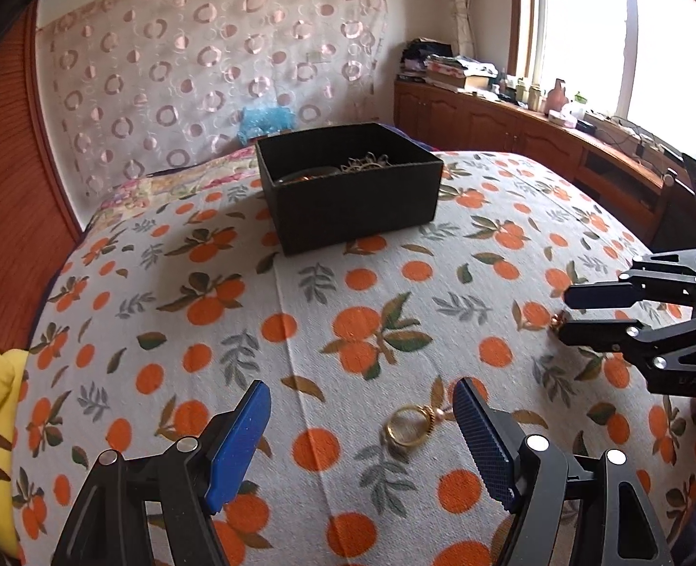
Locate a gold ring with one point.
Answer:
[409, 425]

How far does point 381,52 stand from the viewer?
1.69 meters

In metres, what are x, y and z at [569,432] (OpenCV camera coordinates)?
(0.117, 0.077, 0.111)

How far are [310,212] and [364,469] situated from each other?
155 mm

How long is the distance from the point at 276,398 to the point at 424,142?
6.921 ft

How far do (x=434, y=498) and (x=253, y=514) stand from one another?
0.258ft

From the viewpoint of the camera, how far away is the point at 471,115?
141.1 cm

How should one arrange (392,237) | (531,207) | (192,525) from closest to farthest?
(192,525) → (392,237) → (531,207)

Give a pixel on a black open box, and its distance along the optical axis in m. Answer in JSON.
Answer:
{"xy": [348, 203], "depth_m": 0.201}

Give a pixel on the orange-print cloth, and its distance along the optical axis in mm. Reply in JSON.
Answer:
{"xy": [314, 286], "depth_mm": 193}

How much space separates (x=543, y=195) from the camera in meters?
0.30

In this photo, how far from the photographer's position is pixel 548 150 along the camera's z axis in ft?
3.46

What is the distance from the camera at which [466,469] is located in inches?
4.22

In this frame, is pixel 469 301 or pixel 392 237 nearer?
pixel 469 301

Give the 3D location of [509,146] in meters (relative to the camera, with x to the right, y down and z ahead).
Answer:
(0.807, -0.716, 1.262)

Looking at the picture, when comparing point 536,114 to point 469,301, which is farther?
point 536,114

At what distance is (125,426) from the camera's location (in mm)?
119

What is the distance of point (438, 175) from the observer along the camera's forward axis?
21.1 cm

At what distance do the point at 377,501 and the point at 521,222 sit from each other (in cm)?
26.4

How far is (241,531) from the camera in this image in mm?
89
